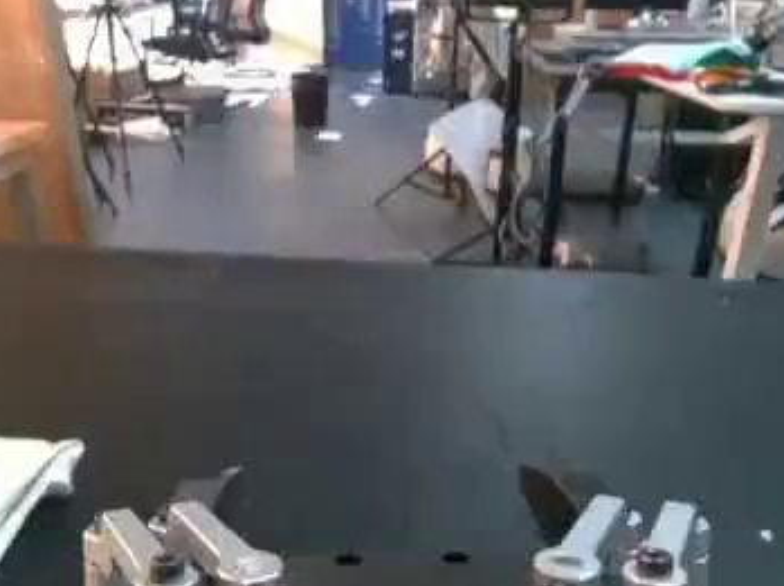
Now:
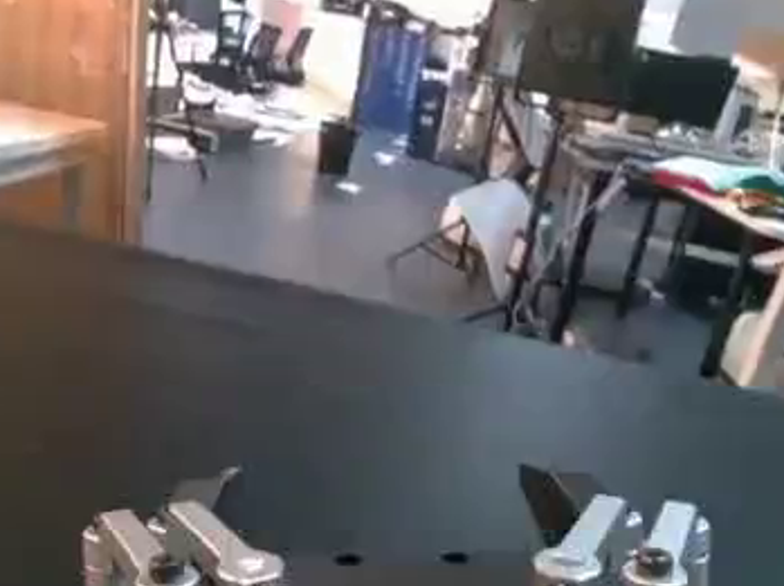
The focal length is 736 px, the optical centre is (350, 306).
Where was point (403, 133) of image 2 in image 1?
[377, 71]
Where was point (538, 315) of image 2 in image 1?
[523, 232]
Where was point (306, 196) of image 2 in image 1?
[287, 153]
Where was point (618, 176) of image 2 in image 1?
[582, 77]
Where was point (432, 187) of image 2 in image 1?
[412, 120]
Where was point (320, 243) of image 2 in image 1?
[305, 199]
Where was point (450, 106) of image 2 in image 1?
[418, 34]
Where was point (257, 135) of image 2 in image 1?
[229, 101]
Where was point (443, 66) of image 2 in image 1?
out of view
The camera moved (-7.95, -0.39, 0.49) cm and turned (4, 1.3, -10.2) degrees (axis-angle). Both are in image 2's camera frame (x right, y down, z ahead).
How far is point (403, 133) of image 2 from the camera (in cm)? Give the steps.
In image 1: (377, 71)
Lens distortion: small
Without the rotation = (377, 71) rotated by (-4, -1.3, 10.2) degrees = (396, 133)
Shift in x = 396 - 403 = -7 px, too small to triangulate
Depth ≈ 725.6 cm
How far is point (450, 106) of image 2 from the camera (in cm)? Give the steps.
In image 1: (418, 34)
Lens distortion: small
Without the rotation = (418, 34) rotated by (-4, -1.3, 10.2) degrees = (441, 106)
Shift in x = 441 - 450 = -9 px, too small to triangulate
Depth ≈ 694.9 cm
